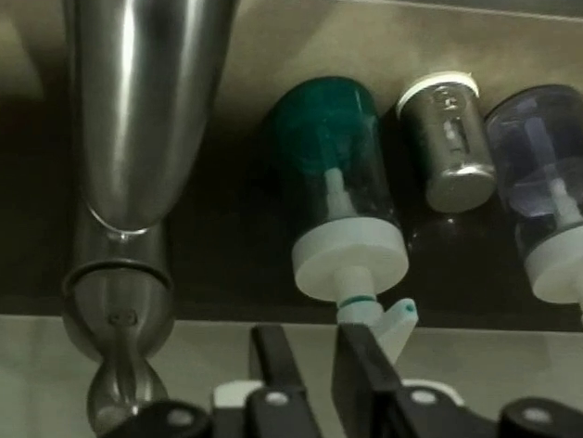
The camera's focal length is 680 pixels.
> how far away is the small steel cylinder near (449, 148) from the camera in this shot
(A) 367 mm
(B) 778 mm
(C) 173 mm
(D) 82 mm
(A)
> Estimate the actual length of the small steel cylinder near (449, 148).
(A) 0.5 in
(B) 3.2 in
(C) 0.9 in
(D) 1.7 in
(B)
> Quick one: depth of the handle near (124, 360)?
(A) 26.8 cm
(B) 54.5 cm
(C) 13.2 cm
(A)
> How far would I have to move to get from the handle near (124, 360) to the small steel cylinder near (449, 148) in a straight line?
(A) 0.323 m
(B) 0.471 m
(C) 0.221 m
(C)
